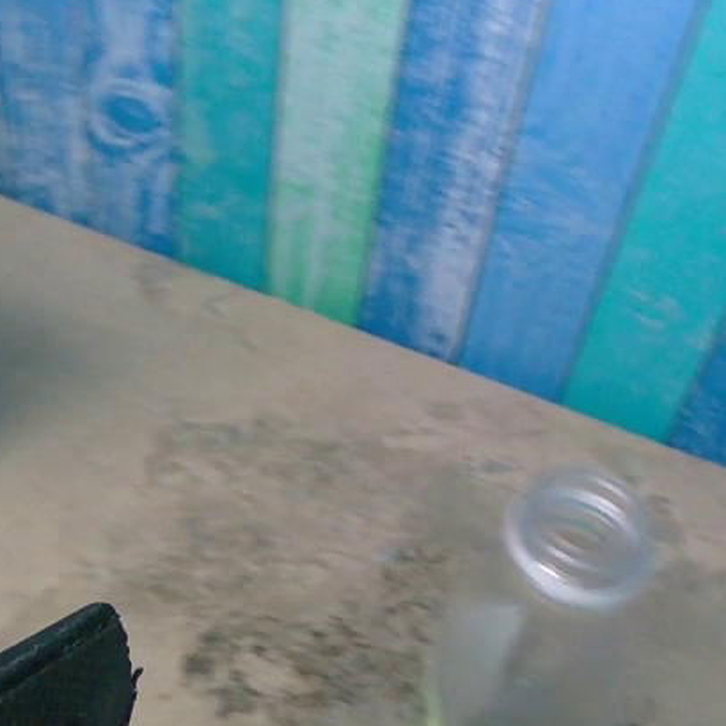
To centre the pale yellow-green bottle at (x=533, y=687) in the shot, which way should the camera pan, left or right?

right

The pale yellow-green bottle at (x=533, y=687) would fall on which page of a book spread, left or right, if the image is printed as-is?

right

